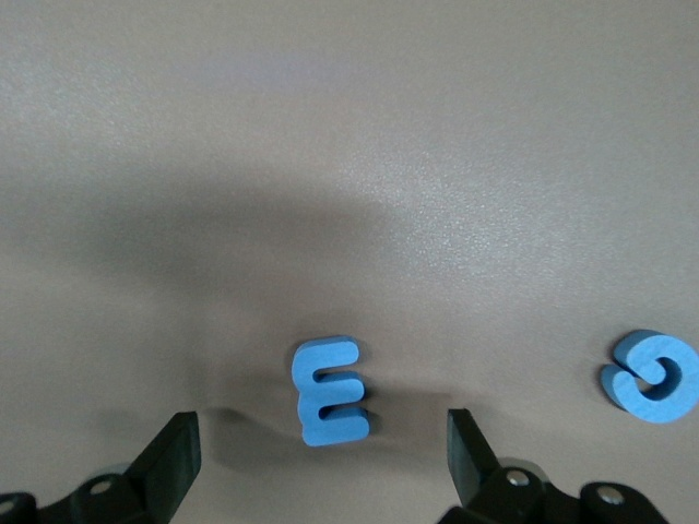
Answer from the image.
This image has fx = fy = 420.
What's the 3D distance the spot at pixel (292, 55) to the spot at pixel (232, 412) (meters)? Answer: Close to 0.126 meters.
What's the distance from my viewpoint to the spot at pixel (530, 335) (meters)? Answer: I'd say 0.152 meters.
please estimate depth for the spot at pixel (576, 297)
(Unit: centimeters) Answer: About 15.1 centimeters from the camera.
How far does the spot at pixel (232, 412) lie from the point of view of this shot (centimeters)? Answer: The spot at pixel (232, 412) sits about 15.3 centimeters away.
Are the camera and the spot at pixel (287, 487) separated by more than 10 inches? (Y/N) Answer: N
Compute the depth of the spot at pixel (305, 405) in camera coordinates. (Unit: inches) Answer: Roughly 5.8 inches from the viewpoint.
